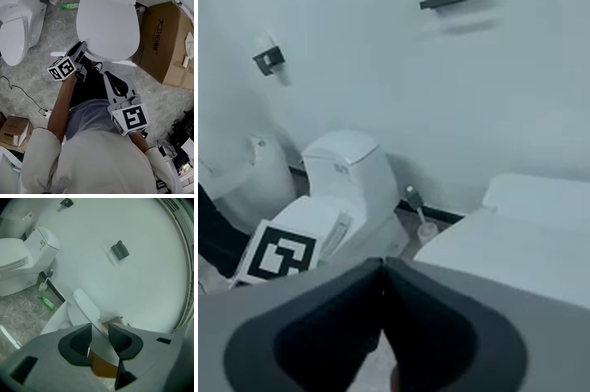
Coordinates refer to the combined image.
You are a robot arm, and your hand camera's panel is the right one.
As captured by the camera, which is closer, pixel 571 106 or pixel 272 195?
pixel 571 106

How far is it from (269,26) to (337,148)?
0.847 meters

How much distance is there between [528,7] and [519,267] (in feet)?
2.067

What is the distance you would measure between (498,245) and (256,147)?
1.574 meters

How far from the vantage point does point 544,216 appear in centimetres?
60.7

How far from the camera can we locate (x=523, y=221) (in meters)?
0.623

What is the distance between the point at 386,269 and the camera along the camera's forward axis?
0.350ft

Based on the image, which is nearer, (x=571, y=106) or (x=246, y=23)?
(x=571, y=106)

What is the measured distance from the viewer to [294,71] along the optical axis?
3.861 feet

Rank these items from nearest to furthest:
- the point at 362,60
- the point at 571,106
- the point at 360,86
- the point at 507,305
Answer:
the point at 507,305
the point at 571,106
the point at 362,60
the point at 360,86

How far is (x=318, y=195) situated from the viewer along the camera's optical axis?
1114mm

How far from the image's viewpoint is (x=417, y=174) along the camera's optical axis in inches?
46.54

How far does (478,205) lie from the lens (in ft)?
3.586

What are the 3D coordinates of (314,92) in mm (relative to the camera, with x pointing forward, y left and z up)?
(1212, 434, 544)

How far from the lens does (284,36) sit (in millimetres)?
1023

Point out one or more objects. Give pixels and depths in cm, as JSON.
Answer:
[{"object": "lid", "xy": [551, 277], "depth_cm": 50.5}, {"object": "tank", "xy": [559, 205], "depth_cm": 60.8}]

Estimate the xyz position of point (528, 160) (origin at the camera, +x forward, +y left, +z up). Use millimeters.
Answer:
(788, -459, 107)

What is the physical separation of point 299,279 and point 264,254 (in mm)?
137
